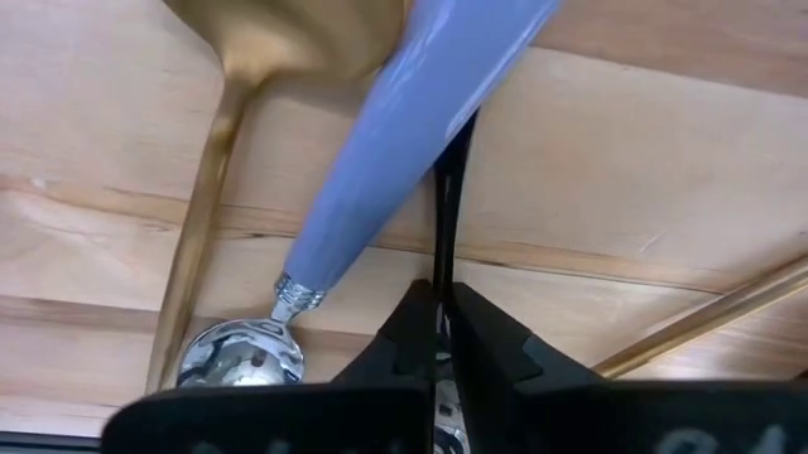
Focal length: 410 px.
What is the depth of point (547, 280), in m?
0.095
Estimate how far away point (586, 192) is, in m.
0.080
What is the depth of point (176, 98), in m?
0.069
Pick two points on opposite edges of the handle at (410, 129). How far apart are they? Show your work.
Physical span ≈ 1.6 cm
Endpoints: (368, 97), (440, 152)
Span in the image = √((440 - 368)² + (152 - 97)²) = 91 px
